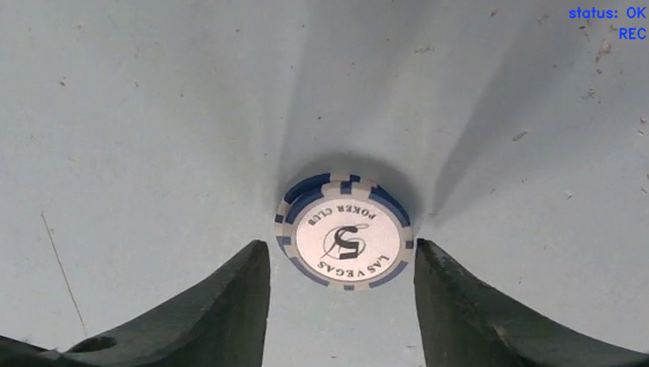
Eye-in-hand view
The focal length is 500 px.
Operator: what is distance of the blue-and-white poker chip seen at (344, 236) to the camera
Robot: 14.7 centimeters
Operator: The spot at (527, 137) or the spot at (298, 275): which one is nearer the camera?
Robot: the spot at (527, 137)
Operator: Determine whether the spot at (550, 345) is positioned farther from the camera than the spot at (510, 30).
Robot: no
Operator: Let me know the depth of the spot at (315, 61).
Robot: 12.8 centimeters
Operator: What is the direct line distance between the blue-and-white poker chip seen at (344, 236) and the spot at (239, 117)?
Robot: 4.6 centimeters
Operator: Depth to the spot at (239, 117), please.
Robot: 13.9 centimeters
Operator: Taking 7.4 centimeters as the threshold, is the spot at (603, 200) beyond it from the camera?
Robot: yes
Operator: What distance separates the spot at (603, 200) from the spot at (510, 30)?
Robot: 5.9 centimeters
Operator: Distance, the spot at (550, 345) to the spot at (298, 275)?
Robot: 10.8 centimeters
